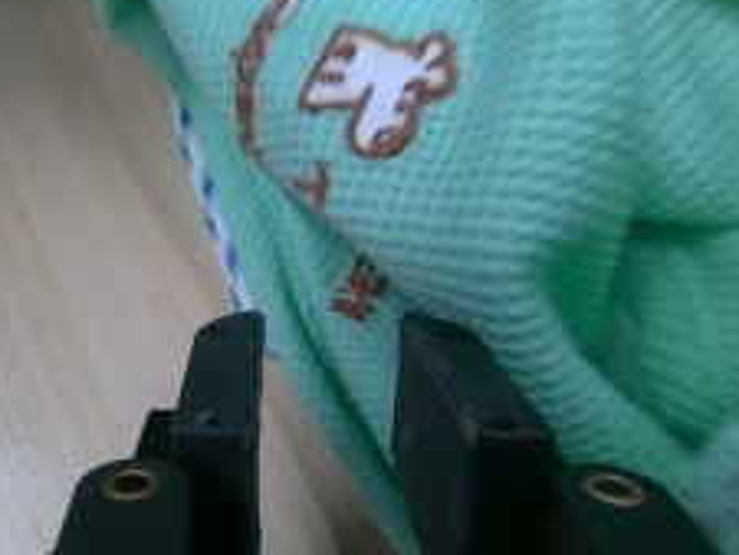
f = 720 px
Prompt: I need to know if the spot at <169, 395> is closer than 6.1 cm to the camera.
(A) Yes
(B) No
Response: B

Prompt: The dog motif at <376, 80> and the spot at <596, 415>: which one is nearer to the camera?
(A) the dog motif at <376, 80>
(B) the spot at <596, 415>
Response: B

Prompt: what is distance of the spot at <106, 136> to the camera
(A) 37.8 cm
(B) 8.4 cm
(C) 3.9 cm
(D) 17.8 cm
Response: D

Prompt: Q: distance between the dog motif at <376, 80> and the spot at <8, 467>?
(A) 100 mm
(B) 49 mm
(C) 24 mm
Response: A

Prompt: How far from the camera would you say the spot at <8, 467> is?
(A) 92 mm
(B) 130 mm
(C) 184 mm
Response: B

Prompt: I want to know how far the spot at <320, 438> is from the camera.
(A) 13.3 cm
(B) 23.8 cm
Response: A

